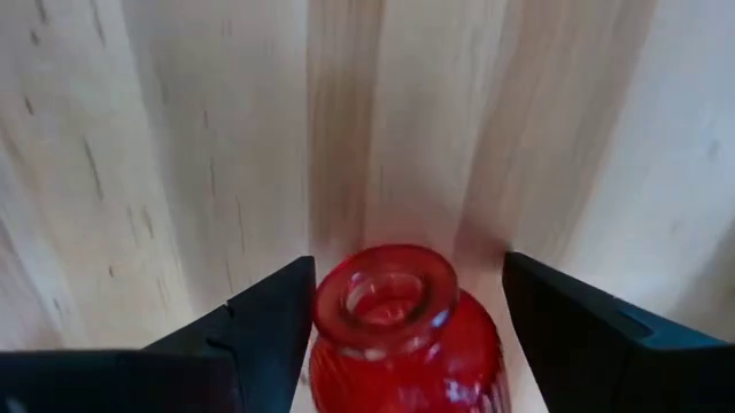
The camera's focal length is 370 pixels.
claw tip to the red vase at column 407, row 353 distance:
28mm
